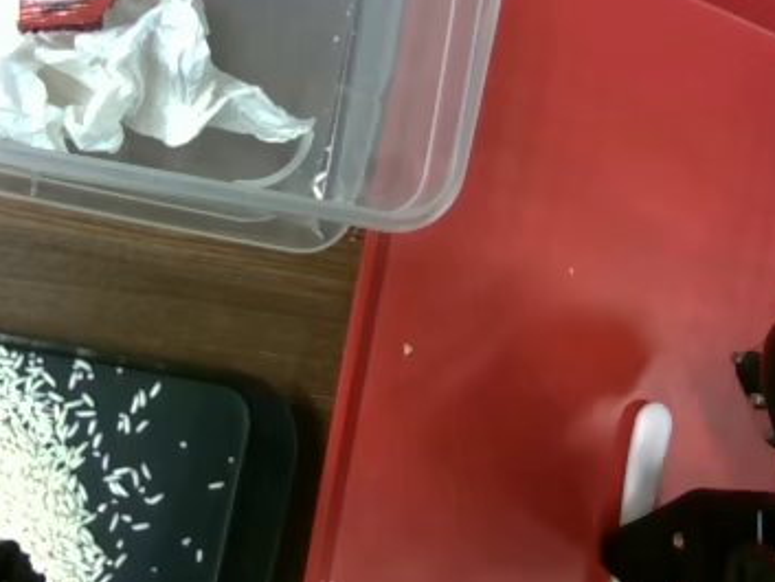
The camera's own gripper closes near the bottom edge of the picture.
- In this image, is the red tray near (677, 211) less than 600 millimetres from the tips of the fingers?
[a] Yes [b] No
- [a]
- How close are the fingertips to the black tray near (218, 413), distance-wise?
[a] 20 millimetres [b] 43 millimetres [c] 91 millimetres [d] 192 millimetres
- [d]
